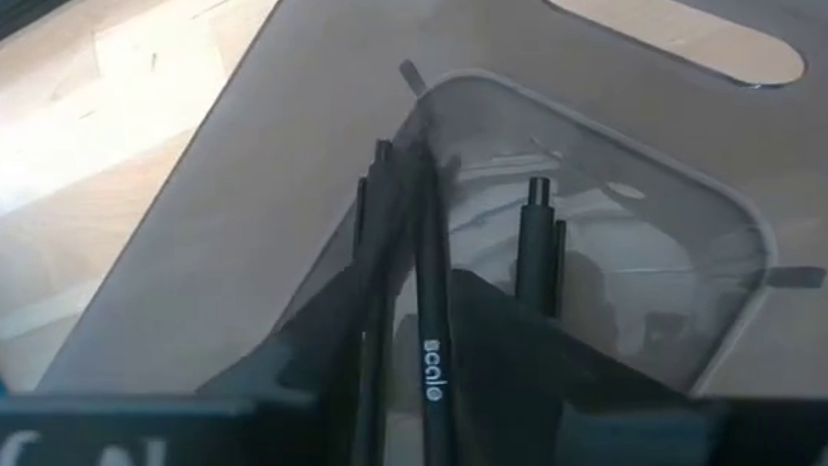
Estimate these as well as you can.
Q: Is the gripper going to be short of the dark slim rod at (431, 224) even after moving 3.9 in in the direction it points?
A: nope
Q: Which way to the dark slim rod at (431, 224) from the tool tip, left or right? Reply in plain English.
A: To line up with the dark slim rod at (431, 224), the gripper must shift right.
